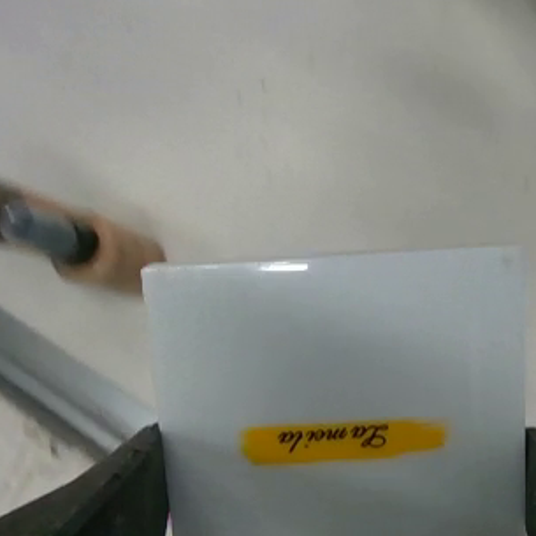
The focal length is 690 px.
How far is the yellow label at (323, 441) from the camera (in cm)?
14.1
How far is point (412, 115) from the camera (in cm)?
35.5
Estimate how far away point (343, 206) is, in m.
0.36
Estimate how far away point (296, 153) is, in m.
0.37
